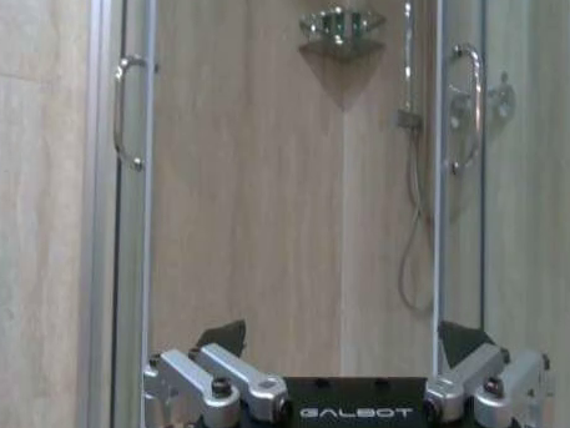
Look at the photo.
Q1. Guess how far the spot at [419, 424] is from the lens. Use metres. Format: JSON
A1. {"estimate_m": 0.124}

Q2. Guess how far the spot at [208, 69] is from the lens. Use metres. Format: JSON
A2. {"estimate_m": 1.274}

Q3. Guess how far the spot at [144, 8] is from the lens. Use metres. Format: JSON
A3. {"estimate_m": 0.773}

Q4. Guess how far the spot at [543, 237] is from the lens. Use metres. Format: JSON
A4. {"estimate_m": 0.876}

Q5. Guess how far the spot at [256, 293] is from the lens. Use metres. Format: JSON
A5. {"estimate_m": 1.348}

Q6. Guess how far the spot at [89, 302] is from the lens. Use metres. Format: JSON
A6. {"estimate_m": 1.066}

